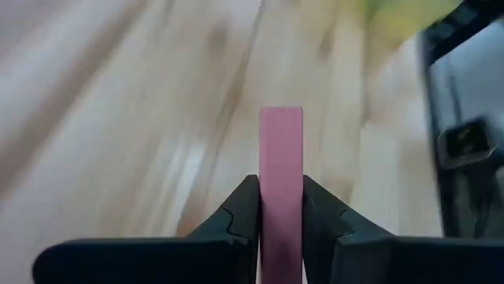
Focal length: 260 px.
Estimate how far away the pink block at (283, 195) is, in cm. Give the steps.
True span ≈ 1.4 cm
Opposite edges: (261, 195), (302, 195)
Span in pixels = 302 - 261 = 41 px
Depth = focal length × true span / span in pixels = 260 × 1.4 / 41 = 8.9 cm
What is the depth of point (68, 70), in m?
0.166
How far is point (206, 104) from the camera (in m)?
0.194
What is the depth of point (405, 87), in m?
0.302
